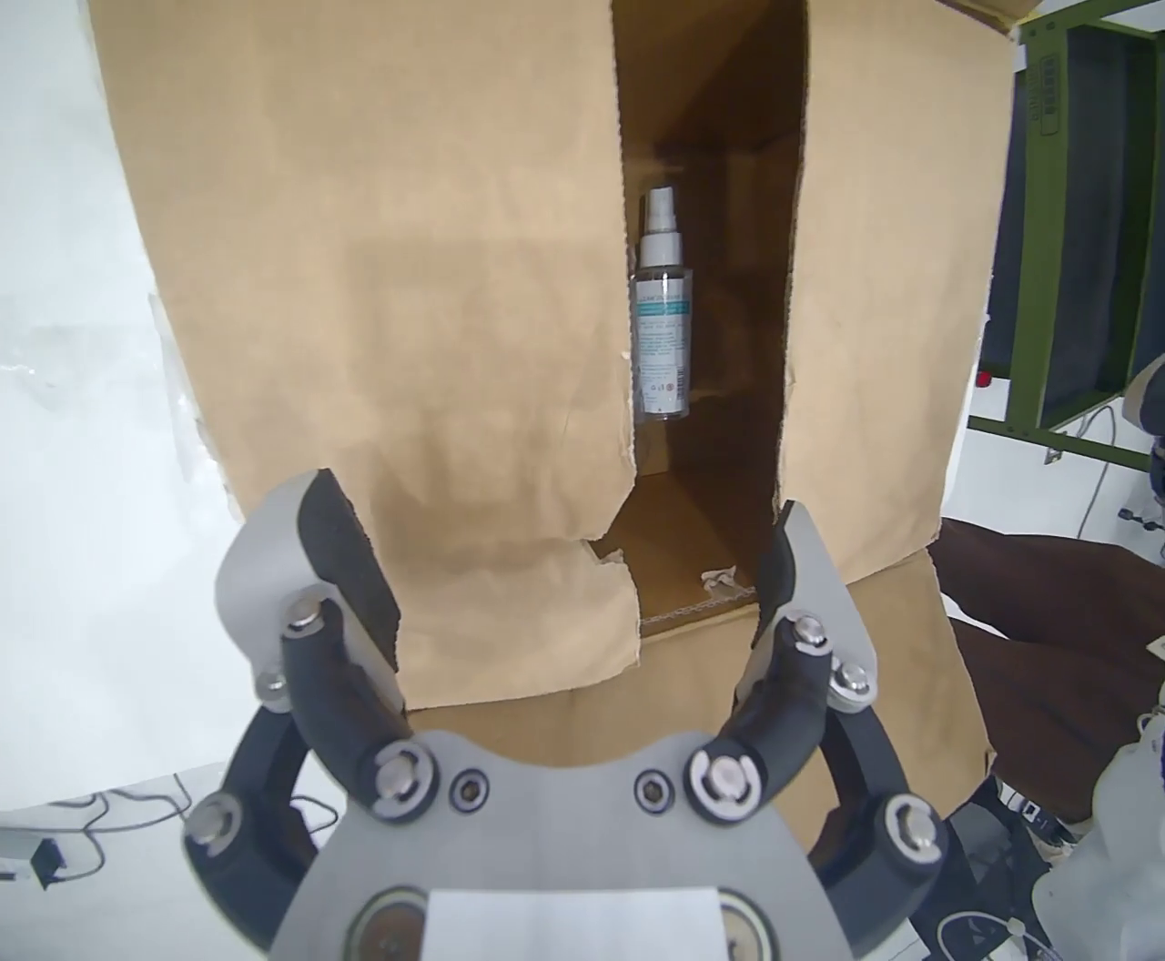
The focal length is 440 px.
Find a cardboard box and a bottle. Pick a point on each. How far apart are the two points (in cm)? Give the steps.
Cardboard box: at (386, 208), depth ≈ 11.3 cm
Bottle: at (661, 285), depth ≈ 26.5 cm
Difference across the image ≈ 11.7 cm
Depth difference = 26.5 - 11.3 = 15.2 cm
Straight-line distance = √(difference across the image² + depth difference²) = √(11.7² + 15.2²) = 19.2 cm
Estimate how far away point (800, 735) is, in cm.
6.7
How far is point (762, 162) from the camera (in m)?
0.289
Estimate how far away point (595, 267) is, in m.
0.132
